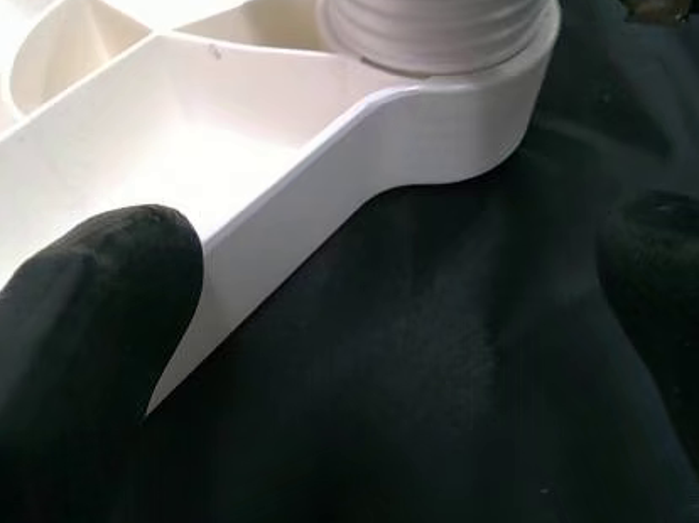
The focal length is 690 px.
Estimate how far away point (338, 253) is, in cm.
16.8
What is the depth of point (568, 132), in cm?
19.2
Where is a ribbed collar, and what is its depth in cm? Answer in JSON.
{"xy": [439, 16], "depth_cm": 13.7}
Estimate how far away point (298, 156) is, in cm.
13.7
